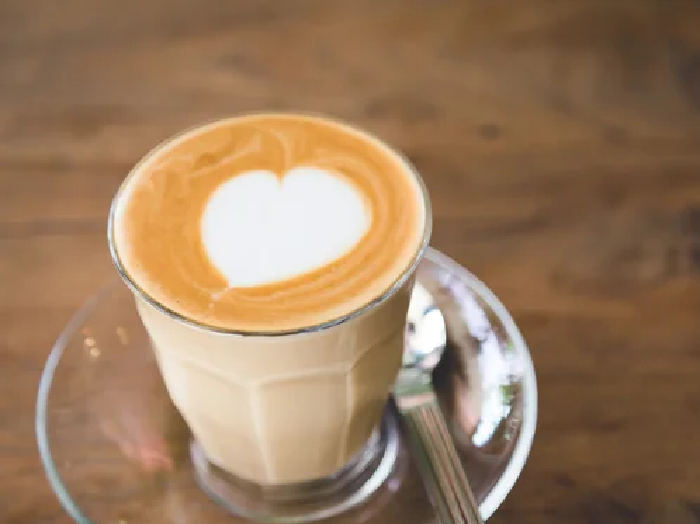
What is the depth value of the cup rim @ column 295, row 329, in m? I'd say 0.306 m.
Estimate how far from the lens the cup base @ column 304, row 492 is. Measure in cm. About 37.3 cm.
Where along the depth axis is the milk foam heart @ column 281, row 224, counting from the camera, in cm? That's 33.0 cm.
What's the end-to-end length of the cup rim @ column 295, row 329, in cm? My estimate is 8.2 cm.
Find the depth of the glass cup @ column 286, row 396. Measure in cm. 33.2 cm, roughly.
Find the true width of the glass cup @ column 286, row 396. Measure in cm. Maybe 8.9 cm.
